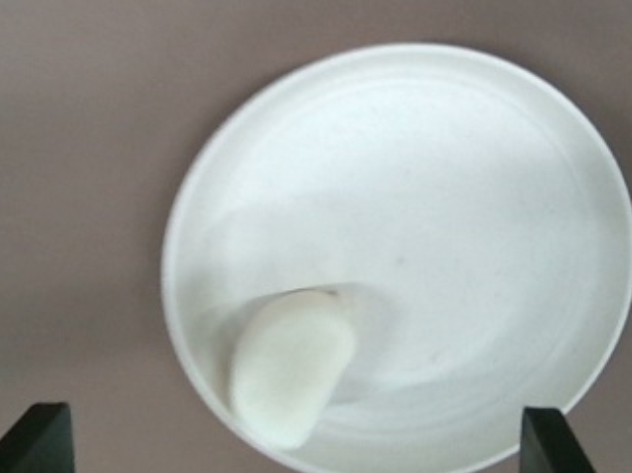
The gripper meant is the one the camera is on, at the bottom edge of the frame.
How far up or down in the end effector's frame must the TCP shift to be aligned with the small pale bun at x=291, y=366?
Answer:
down by 31 millimetres
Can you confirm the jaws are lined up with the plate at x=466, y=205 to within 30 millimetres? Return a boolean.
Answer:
false
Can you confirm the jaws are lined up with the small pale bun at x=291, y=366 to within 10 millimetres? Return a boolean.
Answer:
false
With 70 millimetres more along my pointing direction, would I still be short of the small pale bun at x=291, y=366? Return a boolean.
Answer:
true
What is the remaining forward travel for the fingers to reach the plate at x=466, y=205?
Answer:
around 170 millimetres
